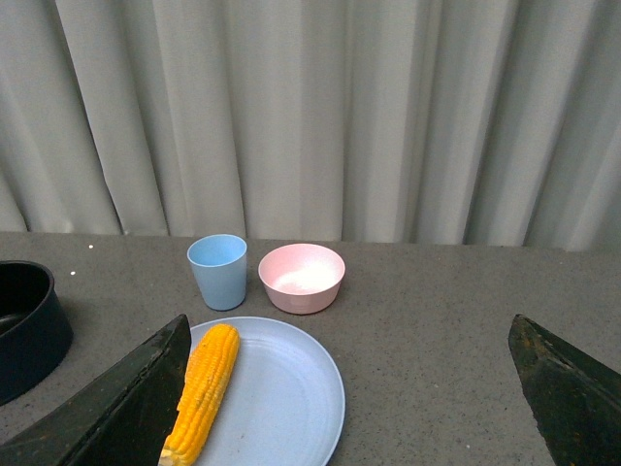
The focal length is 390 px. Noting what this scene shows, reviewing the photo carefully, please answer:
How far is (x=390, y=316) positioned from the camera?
51.8 cm

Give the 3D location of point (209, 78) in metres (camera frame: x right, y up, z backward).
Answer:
(-0.146, 0.229, -0.551)

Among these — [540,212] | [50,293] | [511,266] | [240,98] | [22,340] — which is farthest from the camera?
[540,212]

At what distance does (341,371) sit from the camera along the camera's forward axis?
440mm

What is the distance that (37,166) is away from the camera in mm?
649

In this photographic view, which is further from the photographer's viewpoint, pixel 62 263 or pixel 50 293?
pixel 62 263

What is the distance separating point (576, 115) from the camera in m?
0.583

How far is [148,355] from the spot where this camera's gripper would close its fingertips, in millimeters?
46

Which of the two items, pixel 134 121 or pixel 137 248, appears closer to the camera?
pixel 134 121

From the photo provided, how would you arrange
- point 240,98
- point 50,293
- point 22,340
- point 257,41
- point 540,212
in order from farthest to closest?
point 540,212
point 240,98
point 257,41
point 50,293
point 22,340

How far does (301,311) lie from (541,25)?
50.5 cm

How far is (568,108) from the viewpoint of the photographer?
22.64 inches

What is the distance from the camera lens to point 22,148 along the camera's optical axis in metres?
0.632

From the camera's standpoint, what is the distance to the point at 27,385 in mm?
420

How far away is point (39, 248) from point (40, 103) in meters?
0.254

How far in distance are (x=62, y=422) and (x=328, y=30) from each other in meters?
0.561

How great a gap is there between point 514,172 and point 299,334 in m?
0.440

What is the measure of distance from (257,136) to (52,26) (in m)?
0.319

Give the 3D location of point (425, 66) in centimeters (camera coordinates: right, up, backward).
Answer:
(16.8, 25.1, -56.2)

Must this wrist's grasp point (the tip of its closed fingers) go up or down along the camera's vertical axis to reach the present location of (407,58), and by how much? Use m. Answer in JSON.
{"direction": "up", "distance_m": 0.272}

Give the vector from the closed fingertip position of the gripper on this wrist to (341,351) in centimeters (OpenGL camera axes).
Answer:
(2.8, -11.5, -36.3)

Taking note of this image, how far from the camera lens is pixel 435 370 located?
0.436 meters

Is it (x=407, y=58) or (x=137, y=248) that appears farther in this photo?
(x=137, y=248)

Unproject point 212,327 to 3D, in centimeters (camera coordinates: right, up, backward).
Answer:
(-11.4, -10.3, -44.4)

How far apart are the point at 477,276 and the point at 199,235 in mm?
477

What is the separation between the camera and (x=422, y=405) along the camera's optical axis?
39.8cm

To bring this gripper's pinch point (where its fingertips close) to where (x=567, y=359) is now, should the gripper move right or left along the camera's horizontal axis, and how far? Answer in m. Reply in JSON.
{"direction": "right", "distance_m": 0.045}
